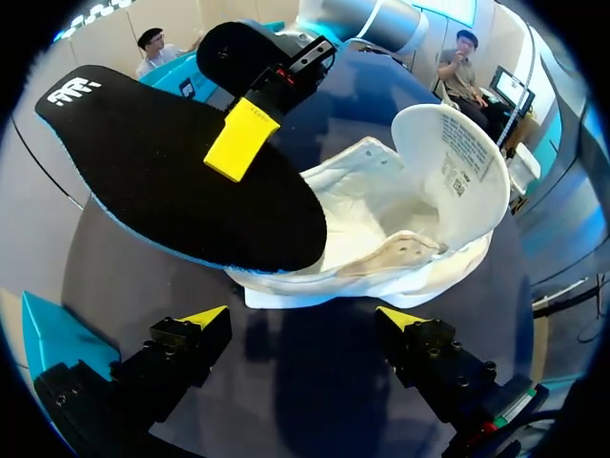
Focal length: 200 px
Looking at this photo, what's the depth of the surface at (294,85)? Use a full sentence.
The surface at (294,85) lies at roughly 12.0 cm from the camera.
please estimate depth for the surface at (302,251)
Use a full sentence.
The depth of the surface at (302,251) is 11.1 cm.
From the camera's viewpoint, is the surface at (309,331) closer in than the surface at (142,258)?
yes
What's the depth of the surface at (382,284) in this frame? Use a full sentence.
The camera's distance to the surface at (382,284) comes out to 13.4 cm.
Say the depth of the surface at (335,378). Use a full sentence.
Along the camera's viewing axis, the surface at (335,378) is 15.5 cm out.
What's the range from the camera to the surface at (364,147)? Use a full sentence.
The camera's distance to the surface at (364,147) comes out to 11.8 cm.
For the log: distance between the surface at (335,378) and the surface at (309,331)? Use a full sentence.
The 3D distance between the surface at (335,378) and the surface at (309,331) comes to 5.5 cm.
